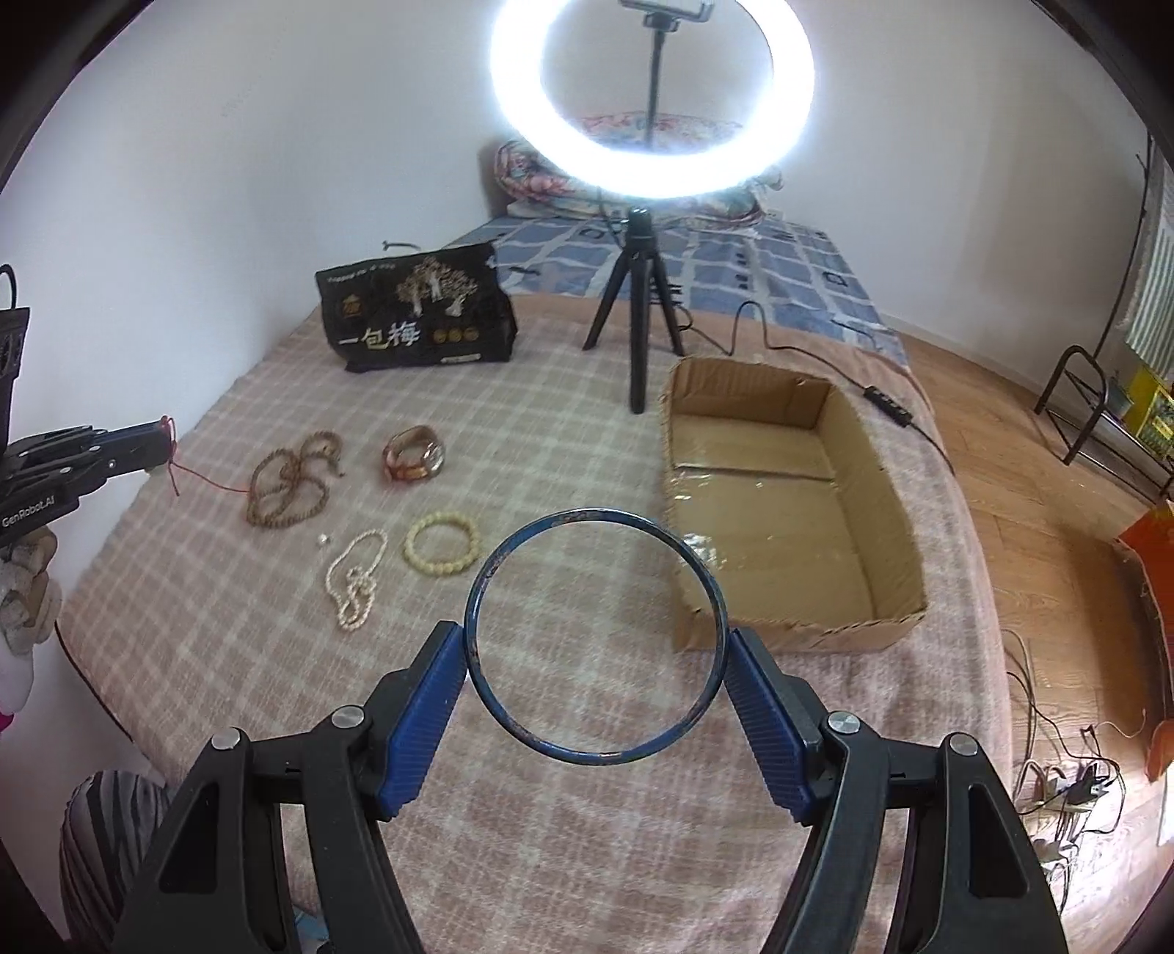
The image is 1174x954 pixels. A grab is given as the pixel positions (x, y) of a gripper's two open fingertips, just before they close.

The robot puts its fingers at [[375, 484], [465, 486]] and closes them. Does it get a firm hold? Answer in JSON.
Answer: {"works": false, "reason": "slips"}

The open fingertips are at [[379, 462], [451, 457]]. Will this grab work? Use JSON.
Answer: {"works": true}

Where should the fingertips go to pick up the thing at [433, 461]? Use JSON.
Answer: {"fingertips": [[376, 472], [452, 441]]}

